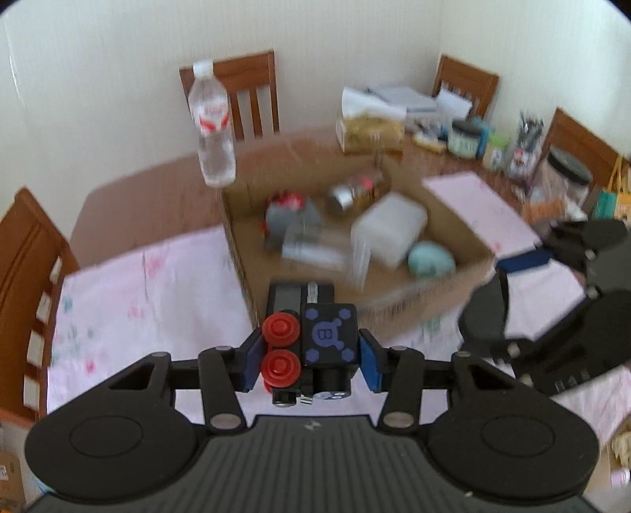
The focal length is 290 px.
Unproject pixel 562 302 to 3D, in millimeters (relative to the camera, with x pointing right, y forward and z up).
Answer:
(357, 304, -53)

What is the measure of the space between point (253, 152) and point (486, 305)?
0.532 m

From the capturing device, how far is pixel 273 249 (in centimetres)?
36.3

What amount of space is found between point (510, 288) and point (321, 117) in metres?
1.246

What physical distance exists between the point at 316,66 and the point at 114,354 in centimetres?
131.6

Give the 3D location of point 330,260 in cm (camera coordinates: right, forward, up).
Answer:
(1.8, 29.2, 0.5)

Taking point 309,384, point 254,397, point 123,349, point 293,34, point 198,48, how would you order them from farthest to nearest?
point 293,34
point 198,48
point 123,349
point 254,397
point 309,384

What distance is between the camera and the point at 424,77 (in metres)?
1.300

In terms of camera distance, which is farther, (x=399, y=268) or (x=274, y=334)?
(x=399, y=268)

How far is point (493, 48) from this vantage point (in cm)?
86.9

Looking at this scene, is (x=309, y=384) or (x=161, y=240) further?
(x=161, y=240)

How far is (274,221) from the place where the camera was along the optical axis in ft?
1.054

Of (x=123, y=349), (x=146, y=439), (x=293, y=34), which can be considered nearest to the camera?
(x=146, y=439)

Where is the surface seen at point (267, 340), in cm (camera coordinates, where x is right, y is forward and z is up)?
(-2.2, 13.6, -3.6)

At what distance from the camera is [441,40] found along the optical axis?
112.1cm

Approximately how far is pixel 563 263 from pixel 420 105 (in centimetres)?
120.3

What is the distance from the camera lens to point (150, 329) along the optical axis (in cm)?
29.6

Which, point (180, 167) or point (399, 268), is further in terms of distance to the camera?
point (180, 167)

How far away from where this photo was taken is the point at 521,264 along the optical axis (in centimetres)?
20.2

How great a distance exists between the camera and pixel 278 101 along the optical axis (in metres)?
1.164

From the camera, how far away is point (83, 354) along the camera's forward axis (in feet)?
0.872

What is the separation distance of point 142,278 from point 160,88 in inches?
39.29

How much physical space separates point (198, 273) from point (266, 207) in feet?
0.428
